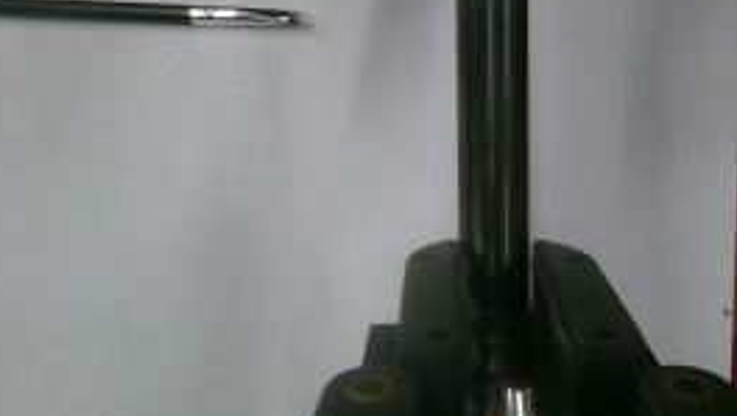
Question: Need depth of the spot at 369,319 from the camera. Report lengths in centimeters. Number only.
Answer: 17.8

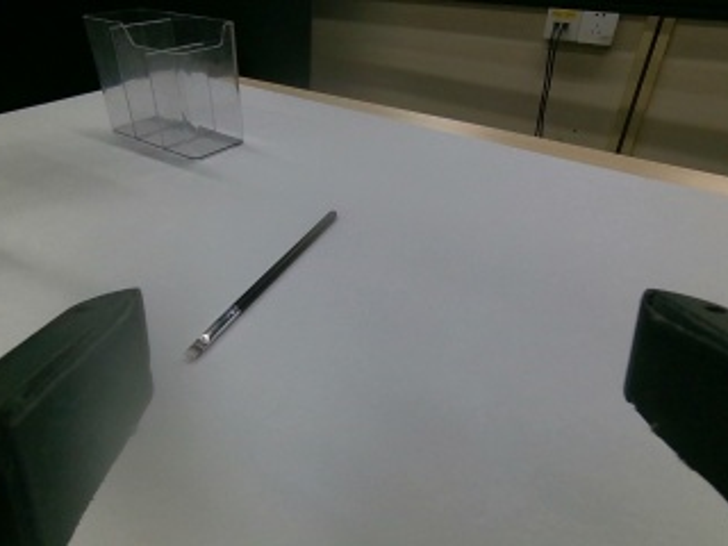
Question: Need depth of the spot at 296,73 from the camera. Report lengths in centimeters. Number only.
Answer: 140.5

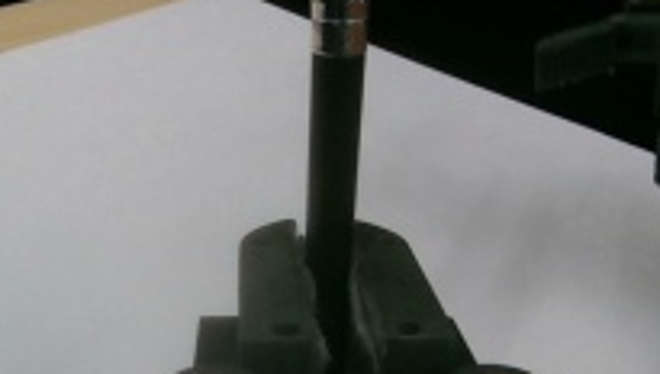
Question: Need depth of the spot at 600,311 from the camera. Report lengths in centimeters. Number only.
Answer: 37.0

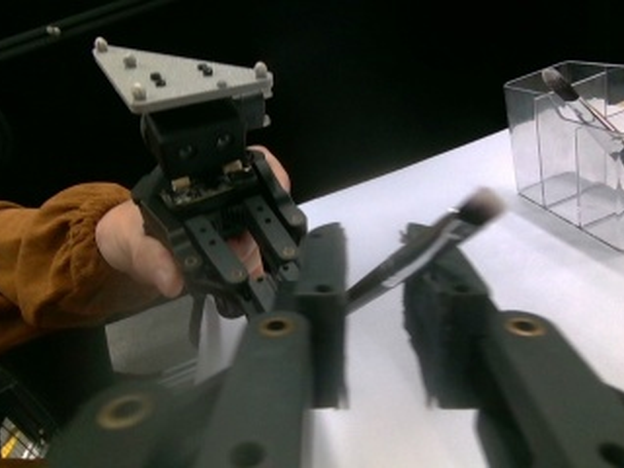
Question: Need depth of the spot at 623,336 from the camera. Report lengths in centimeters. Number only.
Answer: 21.8

